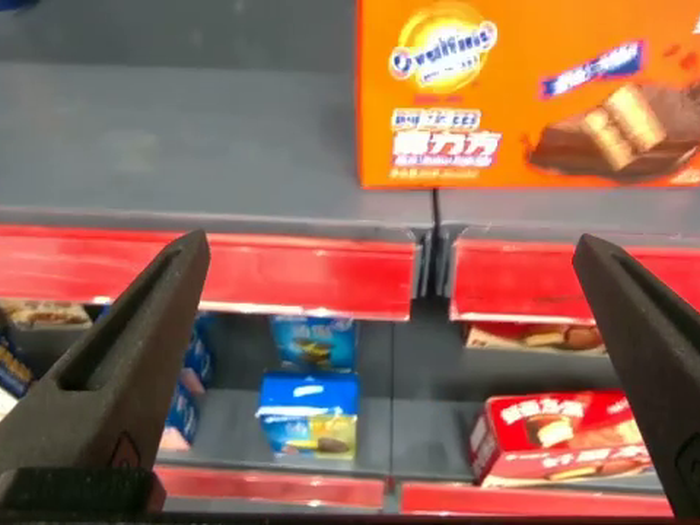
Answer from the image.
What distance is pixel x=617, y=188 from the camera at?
About 24.0 centimeters.

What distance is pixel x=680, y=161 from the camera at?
About 22.7 centimeters.

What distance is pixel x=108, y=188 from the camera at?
About 24.7 centimeters.

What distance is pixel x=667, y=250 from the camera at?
About 21.9 centimeters.

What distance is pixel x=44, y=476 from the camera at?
About 6.1 centimeters.

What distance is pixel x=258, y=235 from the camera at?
About 23.0 centimeters.

